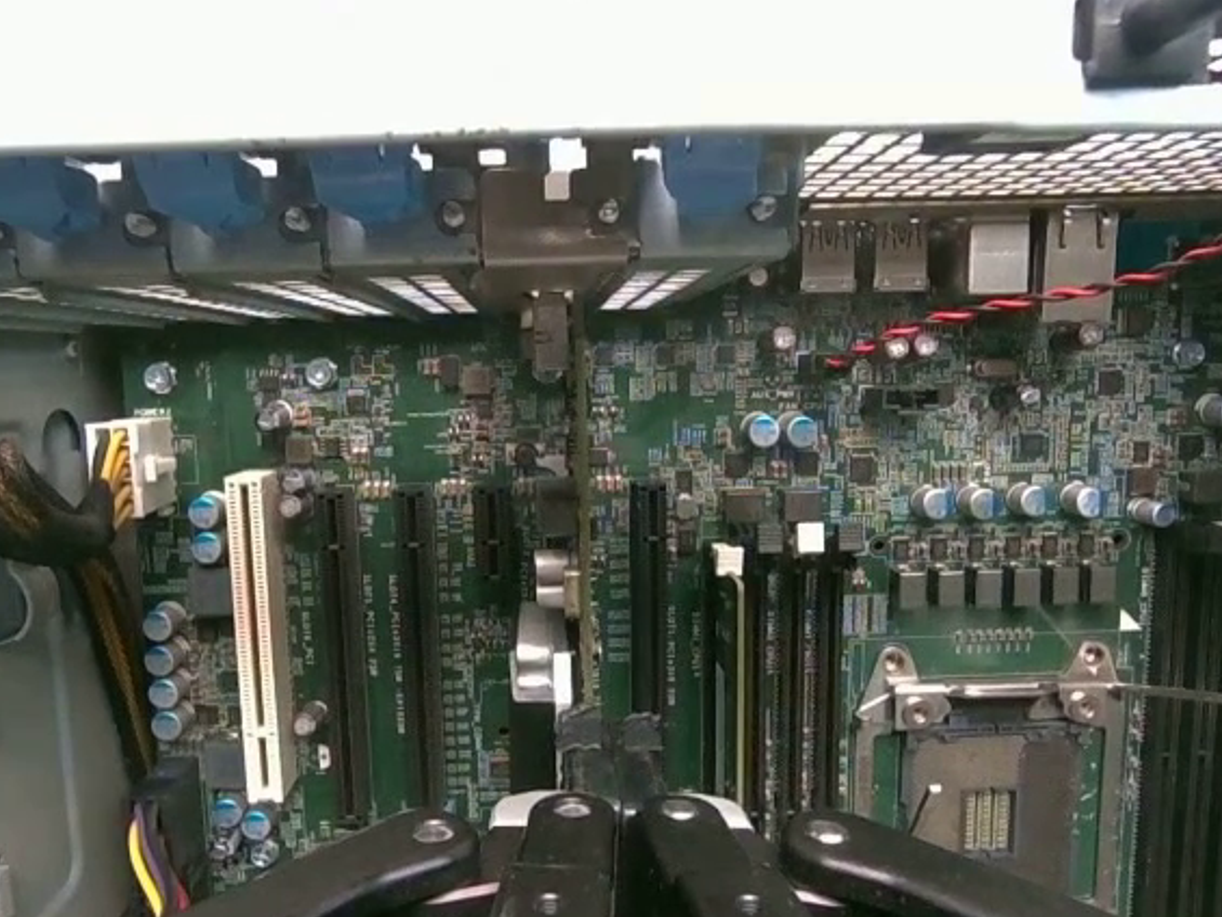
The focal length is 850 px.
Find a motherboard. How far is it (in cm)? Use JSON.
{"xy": [838, 528], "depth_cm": 21.1}
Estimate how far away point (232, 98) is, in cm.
7.0
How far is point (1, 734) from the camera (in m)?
0.180
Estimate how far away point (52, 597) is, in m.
0.186
